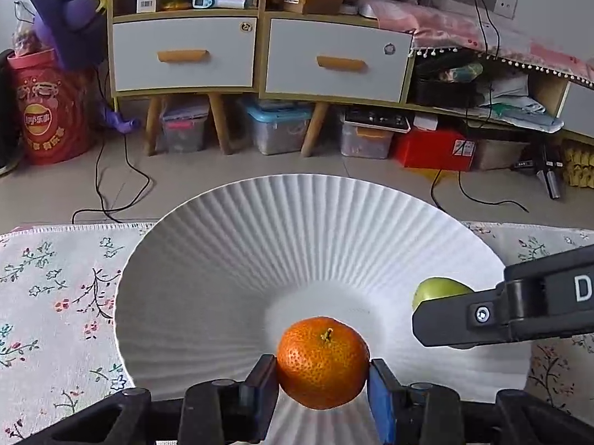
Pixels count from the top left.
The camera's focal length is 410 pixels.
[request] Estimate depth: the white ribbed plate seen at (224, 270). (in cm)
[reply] It's roughly 22.7 cm from the lens.
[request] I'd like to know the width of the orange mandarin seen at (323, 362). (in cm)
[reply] Around 3.3 cm, I'd say.
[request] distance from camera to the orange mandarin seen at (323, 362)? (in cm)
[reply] The orange mandarin seen at (323, 362) sits about 13.9 cm away.
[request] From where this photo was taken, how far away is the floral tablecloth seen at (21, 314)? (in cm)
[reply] Maybe 20.5 cm.
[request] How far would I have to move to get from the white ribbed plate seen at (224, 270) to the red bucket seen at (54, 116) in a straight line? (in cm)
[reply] Estimated: 104.9 cm.
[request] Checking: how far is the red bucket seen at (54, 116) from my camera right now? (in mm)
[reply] Roughly 896 mm from the viewpoint.
